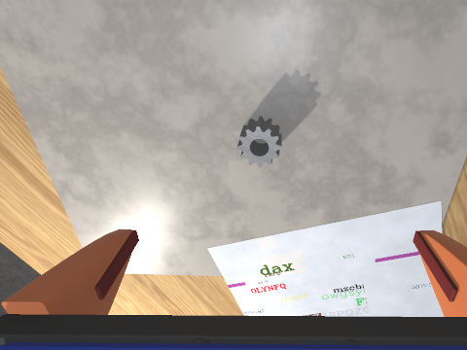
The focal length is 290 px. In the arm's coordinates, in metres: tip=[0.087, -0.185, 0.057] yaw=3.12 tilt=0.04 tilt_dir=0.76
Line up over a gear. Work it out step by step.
Gear: pixel (259, 149)
Going straight down, the gripper lands at: (280, 128)
Error right in the picture: about -0.015 m
Error up in the picture: about -0.011 m
Picture right, in the arm's axes = (cos(yaw), sin(yaw)) = (cos(3.12), sin(3.12)) = (-1.000, 0.022)
Picture up, in the arm's axes = (-sin(yaw), cos(yaw)) = (-0.022, -1.000)
Move = error right * picture right + error up * picture up = -0.015 * (-1.000, 0.022) + (-0.011) * (-0.022, -1.000) = (0.015, 0.011) m
Target = tip + move = (0.087, -0.185) + (0.015, 0.011) = (0.102, -0.174) m
Length of the move = sqrt(0.015^2 + 0.011^2) = 0.019 m
Already lined up (within 0.02 m)? 0.019 < 0.02, so yes
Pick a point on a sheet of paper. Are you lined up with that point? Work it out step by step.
Sheet of paper: pixel (336, 268)
Going straight down, the gripper lands at: (280, 128)
Error right in the picture: about 0.056 m
Error up in the picture: about -0.143 m
Picture right, in the arm's axes = (cos(yaw), sin(yaw)) = (cos(3.12), sin(3.12)) = (-1.000, 0.022)
Picture up, in the arm's axes = (-sin(yaw), cos(yaw)) = (-0.022, -1.000)
Move = error right * picture right + error up * picture up = 0.056 * (-1.000, 0.022) + (-0.143) * (-0.022, -1.000) = (-0.053, 0.144) m
Target = tip + move = (0.087, -0.185) + (-0.053, 0.144) = (0.034, -0.041) m
Length of the move = sqrt((-0.053)^2 + 0.144^2) = 0.153 m
Lined up (within 0.02 m)? 0.153 >= 0.02, so no
